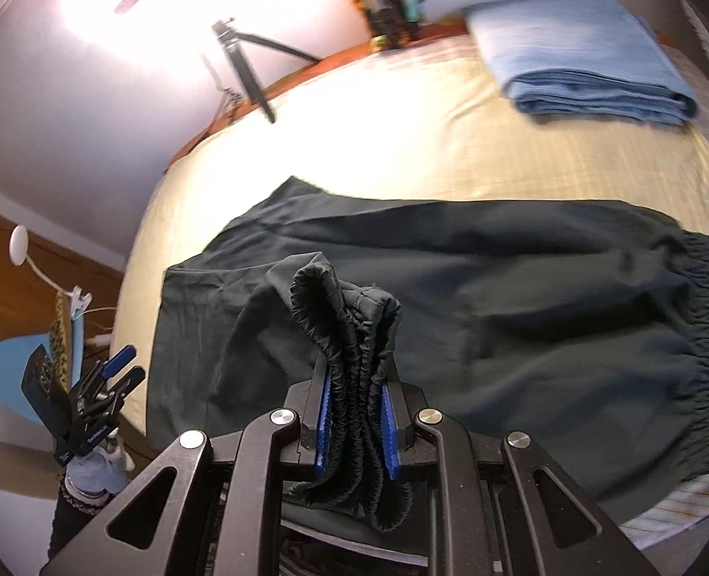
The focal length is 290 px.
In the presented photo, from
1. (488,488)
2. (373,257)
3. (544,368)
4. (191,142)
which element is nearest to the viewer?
(488,488)

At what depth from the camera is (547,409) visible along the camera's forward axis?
13.5 centimetres

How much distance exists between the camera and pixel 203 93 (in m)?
0.450

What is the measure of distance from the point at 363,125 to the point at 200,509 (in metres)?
0.336

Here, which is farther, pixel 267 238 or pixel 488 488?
pixel 267 238

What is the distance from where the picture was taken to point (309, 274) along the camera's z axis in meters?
0.092

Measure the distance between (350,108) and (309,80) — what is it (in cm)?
16.7

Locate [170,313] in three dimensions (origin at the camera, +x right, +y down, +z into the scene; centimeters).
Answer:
(-23.6, 3.3, 32.6)

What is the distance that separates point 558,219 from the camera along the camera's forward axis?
0.148 m

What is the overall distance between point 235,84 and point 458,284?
536 millimetres

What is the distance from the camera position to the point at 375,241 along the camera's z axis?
21.4cm

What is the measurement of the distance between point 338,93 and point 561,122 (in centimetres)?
28.0

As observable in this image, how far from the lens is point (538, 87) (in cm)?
17.4

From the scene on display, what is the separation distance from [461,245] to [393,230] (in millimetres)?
50

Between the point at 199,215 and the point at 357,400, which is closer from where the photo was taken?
the point at 357,400

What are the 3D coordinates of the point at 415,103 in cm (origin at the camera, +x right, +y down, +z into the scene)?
(6.6, -19.7, 26.8)

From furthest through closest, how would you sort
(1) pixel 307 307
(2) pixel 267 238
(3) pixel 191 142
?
1. (3) pixel 191 142
2. (2) pixel 267 238
3. (1) pixel 307 307

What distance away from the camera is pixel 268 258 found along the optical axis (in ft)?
0.864

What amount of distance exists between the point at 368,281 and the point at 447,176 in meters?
0.110

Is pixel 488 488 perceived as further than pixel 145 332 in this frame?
No

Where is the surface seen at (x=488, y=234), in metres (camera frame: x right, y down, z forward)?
(0.085, -0.034, 0.171)

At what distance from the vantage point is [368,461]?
0.327 feet

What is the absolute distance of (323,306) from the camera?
9.6 cm
